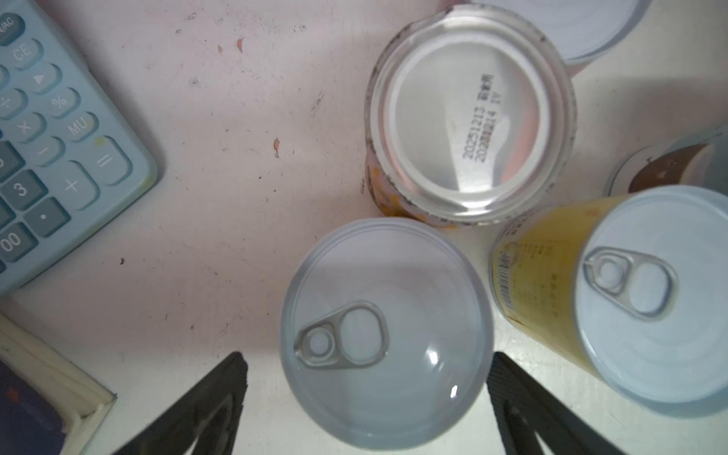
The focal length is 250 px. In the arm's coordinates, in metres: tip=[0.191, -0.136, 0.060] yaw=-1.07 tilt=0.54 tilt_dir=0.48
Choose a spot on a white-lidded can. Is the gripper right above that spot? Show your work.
White-lidded can: pixel (471, 108)
Spot straight below the gripper: (364, 370)
Error right in the image ≈ 0.034 m
Error up in the image ≈ 0.084 m
Image right, in the arm's axes = (cos(yaw), sin(yaw)) = (cos(-1.07), sin(-1.07)) = (0.480, -0.877)
Image up, in the arm's axes = (-sin(yaw), cos(yaw)) = (0.877, 0.480)
Move = error right * image right + error up * image up = 0.034 * (0.480, -0.877) + 0.084 * (0.877, 0.480) = (0.090, 0.011) m
New position = tip + move = (0.191, -0.136) + (0.090, 0.011) = (0.281, -0.125) m
Length of the move = sqrt(0.090^2 + 0.011^2) = 0.091 m
Lined up (within 0.02 m)? 0.091 >= 0.02, so no
